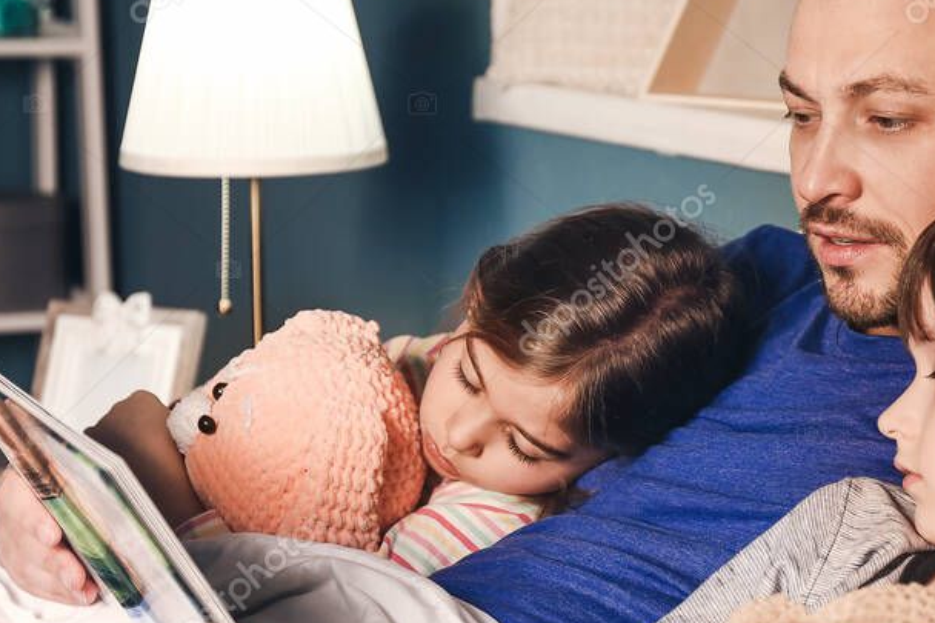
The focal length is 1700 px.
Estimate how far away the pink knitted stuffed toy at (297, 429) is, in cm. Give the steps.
Edges: (167, 429), (420, 430)
Physical span ≈ 22.4 cm
Span in pixels = √((420 - 167)² + (430 - 429)²) = 253 px
Depth = focal length × physical span / span in pixels = 1700 × 22.4 / 253 = 150.5 cm
